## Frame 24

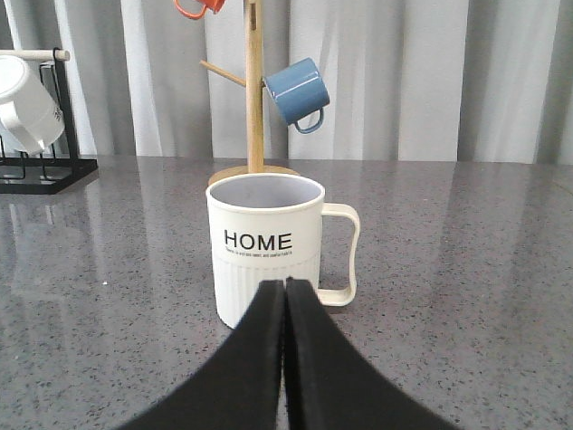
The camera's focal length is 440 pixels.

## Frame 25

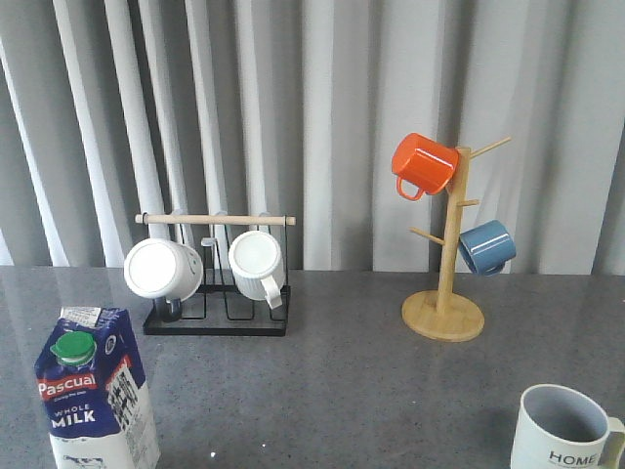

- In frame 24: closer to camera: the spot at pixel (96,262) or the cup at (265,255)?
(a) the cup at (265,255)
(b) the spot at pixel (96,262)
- a
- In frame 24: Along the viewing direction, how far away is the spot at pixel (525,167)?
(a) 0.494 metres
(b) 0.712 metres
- b
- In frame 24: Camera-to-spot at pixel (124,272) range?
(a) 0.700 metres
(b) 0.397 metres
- b
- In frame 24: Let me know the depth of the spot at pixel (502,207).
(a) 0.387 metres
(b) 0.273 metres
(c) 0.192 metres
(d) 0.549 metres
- d
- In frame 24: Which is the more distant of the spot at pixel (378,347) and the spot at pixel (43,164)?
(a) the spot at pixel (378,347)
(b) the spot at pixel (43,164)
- b
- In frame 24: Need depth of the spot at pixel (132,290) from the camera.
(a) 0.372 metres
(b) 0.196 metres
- a
